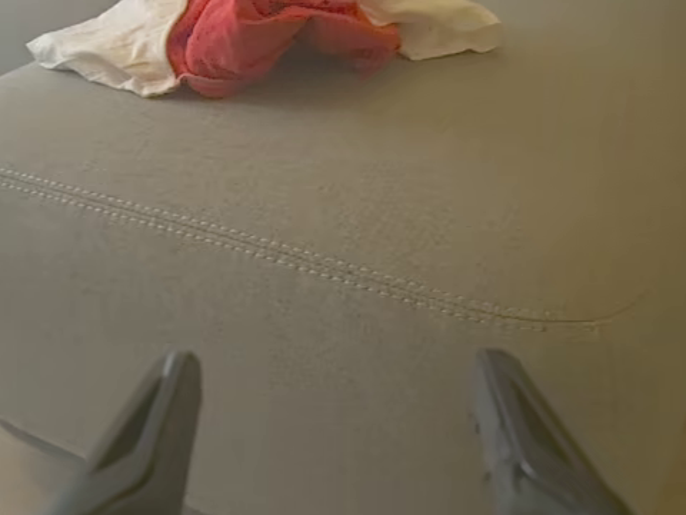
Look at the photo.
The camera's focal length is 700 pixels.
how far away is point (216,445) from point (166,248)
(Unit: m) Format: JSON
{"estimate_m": 0.134}

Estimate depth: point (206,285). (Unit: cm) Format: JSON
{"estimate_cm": 39.8}

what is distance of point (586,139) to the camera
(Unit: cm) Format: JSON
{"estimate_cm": 44.0}

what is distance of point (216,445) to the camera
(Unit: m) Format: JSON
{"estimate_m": 0.448}

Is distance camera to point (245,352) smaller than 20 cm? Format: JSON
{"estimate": false}

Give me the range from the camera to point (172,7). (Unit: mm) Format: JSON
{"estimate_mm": 513}

